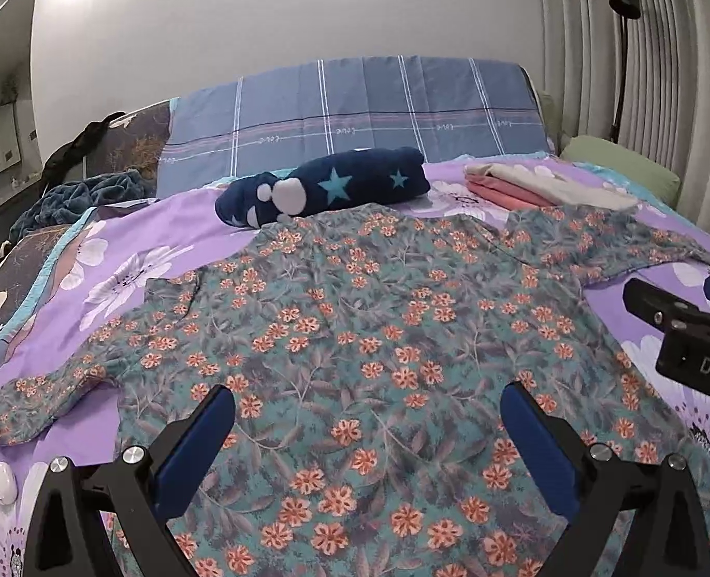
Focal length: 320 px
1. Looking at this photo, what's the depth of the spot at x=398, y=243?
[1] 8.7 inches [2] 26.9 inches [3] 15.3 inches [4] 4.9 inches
3
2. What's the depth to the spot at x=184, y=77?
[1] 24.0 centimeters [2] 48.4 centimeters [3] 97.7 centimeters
3
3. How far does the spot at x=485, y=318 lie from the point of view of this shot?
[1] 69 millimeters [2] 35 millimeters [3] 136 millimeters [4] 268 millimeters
4
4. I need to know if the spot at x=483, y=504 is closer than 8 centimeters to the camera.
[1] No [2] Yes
1
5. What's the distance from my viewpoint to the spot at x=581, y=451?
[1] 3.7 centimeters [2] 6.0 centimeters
2
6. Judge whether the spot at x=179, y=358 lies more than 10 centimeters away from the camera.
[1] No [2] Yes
2
